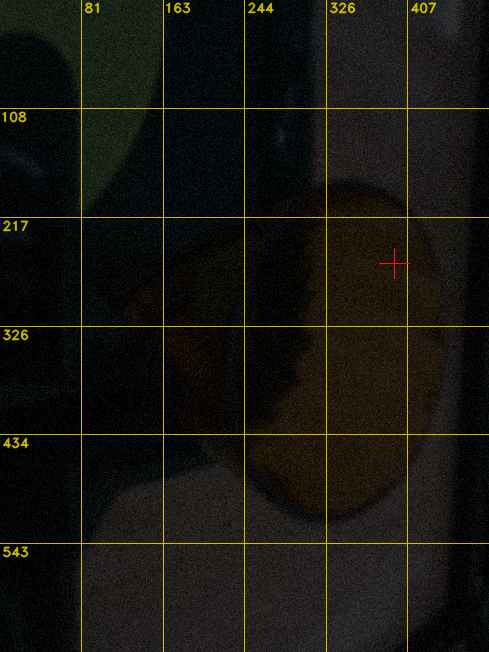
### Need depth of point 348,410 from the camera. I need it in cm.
14.1 cm

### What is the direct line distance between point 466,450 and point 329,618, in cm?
19.1 cm

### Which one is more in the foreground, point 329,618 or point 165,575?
point 165,575

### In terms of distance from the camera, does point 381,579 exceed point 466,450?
no

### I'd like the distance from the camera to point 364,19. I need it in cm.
28.2 cm

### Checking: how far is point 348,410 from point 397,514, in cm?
24.3 cm

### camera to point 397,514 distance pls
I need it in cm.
33.5 cm

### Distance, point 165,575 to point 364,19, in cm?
34.7 cm

